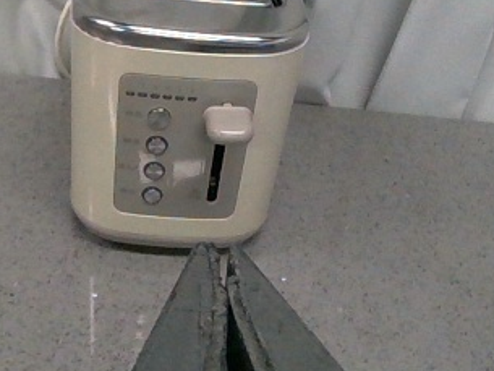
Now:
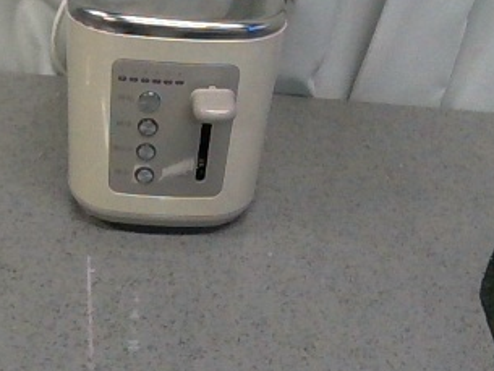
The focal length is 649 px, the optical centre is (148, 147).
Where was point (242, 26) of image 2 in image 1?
[260, 39]
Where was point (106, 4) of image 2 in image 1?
[114, 12]
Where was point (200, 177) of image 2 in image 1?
[211, 197]
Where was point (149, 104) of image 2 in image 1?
[159, 121]
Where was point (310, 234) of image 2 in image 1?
[326, 257]
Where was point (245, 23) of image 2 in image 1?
[264, 36]
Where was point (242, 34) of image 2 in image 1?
[260, 48]
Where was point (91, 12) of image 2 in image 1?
[98, 21]
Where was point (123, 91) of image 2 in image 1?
[131, 107]
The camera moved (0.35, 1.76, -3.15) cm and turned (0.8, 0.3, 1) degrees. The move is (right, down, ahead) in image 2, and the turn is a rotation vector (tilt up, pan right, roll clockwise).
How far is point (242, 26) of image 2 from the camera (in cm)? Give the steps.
Same point in image 1: (260, 39)
Lens distortion: small
Corrected for the turn = (260, 39) rotated by (-0.8, -0.3, -1) degrees = (254, 46)
Shift in y = 46 - 26 = 20 px
Pixels from centre = 46 - 147 = -101 px
Depth = (focal length * move down - pixels from centre * move ahead) / shift = (649 * 1.76 - (-101) * (-3.15)) / 20 = (1142.24 - 318.15) / 20 = 824.09 / 20 = 41.2 cm
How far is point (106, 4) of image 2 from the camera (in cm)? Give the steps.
Same point in image 1: (114, 12)
Lens distortion: small
Corrected for the turn = (114, 12) rotated by (-0.8, -0.3, -1) degrees = (108, 22)
Shift in y = 22 - 4 = 18 px
Pixels from centre = 22 - 147 = -125 px
Depth = (focal length * move down - pixels from centre * move ahead) / shift = (649 * 1.76 - (-125) * (-3.15)) / 18 = (1142.24 - 393.75) / 18 = 748.49 / 18 = 41.6 cm
